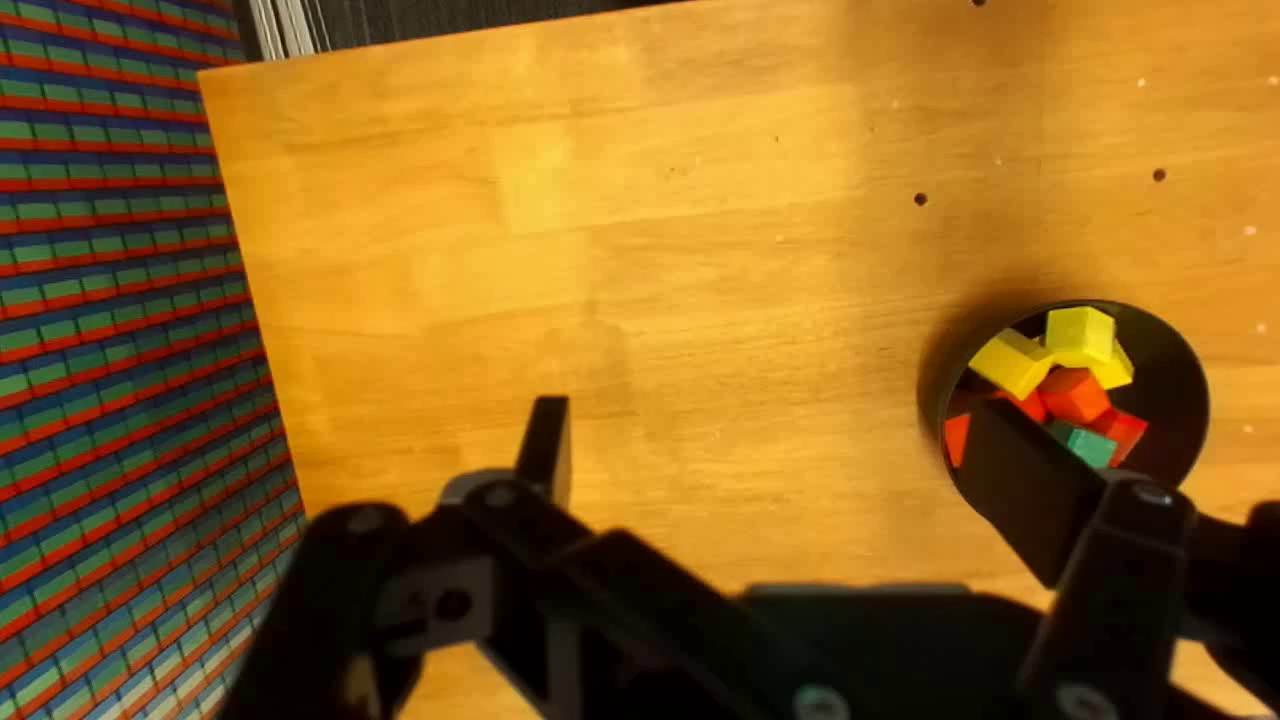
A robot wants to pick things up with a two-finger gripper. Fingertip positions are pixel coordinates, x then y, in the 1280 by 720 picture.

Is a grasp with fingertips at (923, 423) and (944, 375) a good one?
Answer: No

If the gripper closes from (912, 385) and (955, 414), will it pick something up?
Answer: Yes

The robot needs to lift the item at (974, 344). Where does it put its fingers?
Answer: [[923, 362], [960, 387]]

